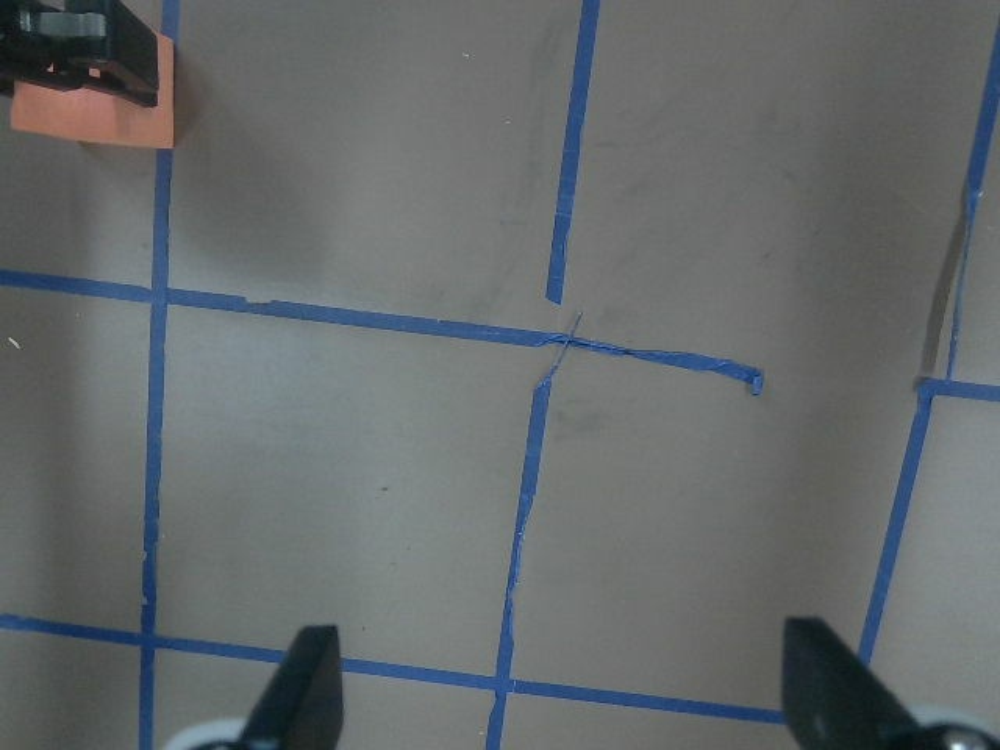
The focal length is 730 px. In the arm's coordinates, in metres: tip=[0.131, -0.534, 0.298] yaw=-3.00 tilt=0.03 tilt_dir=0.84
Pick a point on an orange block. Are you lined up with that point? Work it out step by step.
Orange block: at (88, 116)
Going straight down, the gripper lands at: (536, 410)
Error right in the picture ≈ -0.230 m
Error up in the picture ≈ 0.171 m
Picture right, in the arm's axes = (cos(yaw), sin(yaw)) = (cos(-3.00), sin(-3.00)) = (-0.990, -0.141)
Picture up, in the arm's axes = (-sin(yaw), cos(yaw)) = (0.141, -0.990)
Move = error right × picture right + error up × picture up = -0.230 × (-0.990, -0.141) + 0.171 × (0.141, -0.990) = (0.252, -0.137) m
Goal = tip + move = (0.131, -0.534) + (0.252, -0.137) = (0.383, -0.671) m
Length of the move = √(0.252² + (-0.137)²) = 0.287 m
Lined up (within 0.02 m)? 0.287 ≥ 0.02, so no
